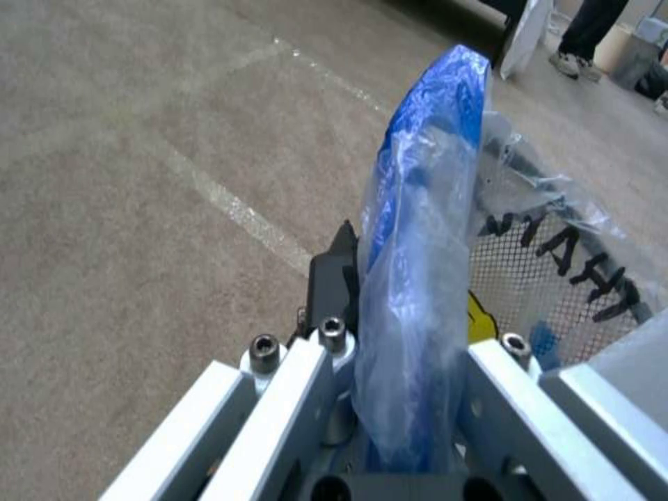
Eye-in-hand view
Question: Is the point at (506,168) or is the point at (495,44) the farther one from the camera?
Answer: The point at (495,44)

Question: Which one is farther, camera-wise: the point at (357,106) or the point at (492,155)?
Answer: The point at (357,106)

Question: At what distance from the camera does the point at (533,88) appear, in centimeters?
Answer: 176.9 centimeters

